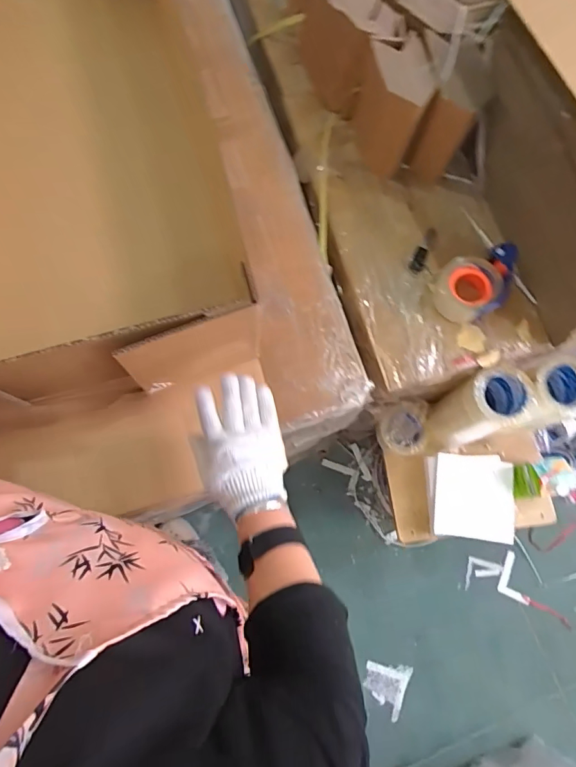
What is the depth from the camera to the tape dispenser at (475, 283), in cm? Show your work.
Edge pixels: (434, 282), (511, 282)
Real size parallel to the image plane ≈ 13.5 cm
Size in the image = 511 - 434 = 77 px
Focal length ≈ 450 px
Depth = focal length × real size / size in the image = 450 × 13.5 / 77 = 78.9 cm
